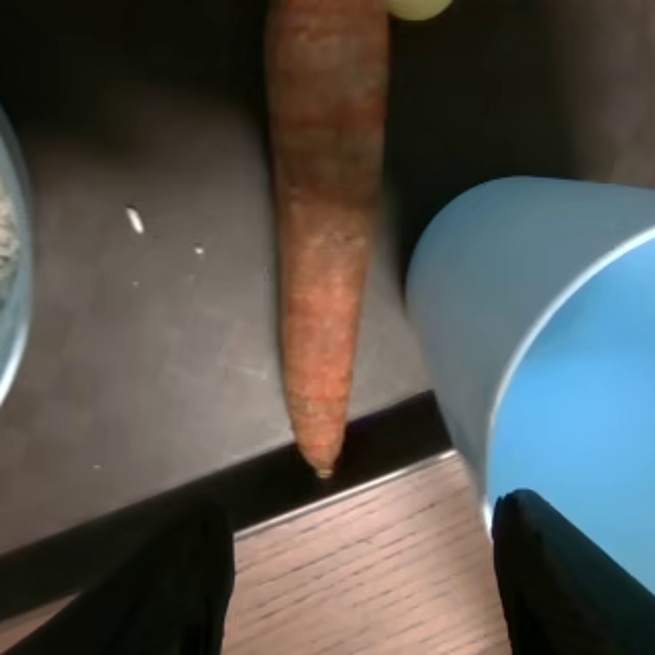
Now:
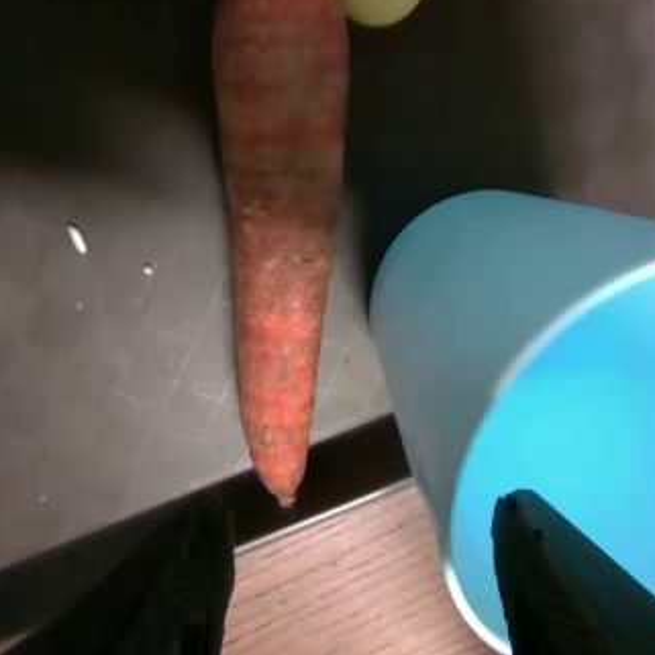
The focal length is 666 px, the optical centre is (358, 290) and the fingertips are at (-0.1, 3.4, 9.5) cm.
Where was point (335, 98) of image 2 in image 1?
[377, 86]
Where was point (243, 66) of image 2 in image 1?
[294, 55]
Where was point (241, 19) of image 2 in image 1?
[293, 11]
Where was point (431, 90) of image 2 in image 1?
[465, 84]
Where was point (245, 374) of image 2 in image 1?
[289, 348]
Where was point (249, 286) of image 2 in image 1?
[295, 263]
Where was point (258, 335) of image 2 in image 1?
[302, 309]
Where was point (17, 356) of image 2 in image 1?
[78, 330]
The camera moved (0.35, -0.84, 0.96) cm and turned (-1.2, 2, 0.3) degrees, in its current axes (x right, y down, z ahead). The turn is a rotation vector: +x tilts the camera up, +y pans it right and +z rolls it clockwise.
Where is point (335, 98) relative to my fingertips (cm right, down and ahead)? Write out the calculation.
In image 1: (377, 86)
Lens distortion: small
With the camera's turn undone = (377, 86) rotated by (1.2, -2, -0.3) degrees = (353, 71)
Shift in y = 71 - 98 = -27 px
Pixels from centre = 71 - 290 = -219 px
Depth = (focal length * move down - pixels from centre * move ahead) / shift = (666 * (-0.84) - (-219) * 0.96) / (-27) = (-559.44 - (-210.24)) / (-27) = -349.2 / (-27) = 12.9 cm
Right of the camera = (x - centre x) * depth / focal length = (335 - 358) * 12.9 / 666 = -0.4 cm
Down from the camera = (y - centre y) * depth / focal length = (98 - 290) * 12.9 / 666 = -3.7 cm
Offset = (right, down, depth) - fingertips = (-0.4, -3.7, 12.9) - (-0.1, 3.4, 9.5) = (-0.3, -7.1, 3.4) cm
If I closed now, would that point be between the fingertips? no
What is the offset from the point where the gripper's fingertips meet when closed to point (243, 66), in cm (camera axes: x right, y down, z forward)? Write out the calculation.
In image 1: (294, 55)
Lens distortion: small
With the camera's turn undone = (294, 55) rotated by (1.2, -2, -0.3) degrees = (269, 39)
Shift in y = 39 - 66 = -27 px
Pixels from centre = 39 - 290 = -251 px
Depth = (focal length * move down - pixels from centre * move ahead) / shift = (666 * (-0.84) - (-251) * 0.96) / (-27) = (-559.44 - (-240.96)) / (-27) = -318.48 / (-27) = 11.8 cm
Right of the camera = (x - centre x) * depth / focal length = (243 - 358) * 11.8 / 666 = -2.0 cm
Down from the camera = (y - centre y) * depth / focal length = (66 - 290) * 11.8 / 666 = -4.0 cm
Offset = (right, down, depth) - fingertips = (-2.0, -4.0, 11.8) - (-0.1, 3.4, 9.5) = (-1.9, -7.4, 2.3) cm
If I closed now, would that point be between the fingertips? no
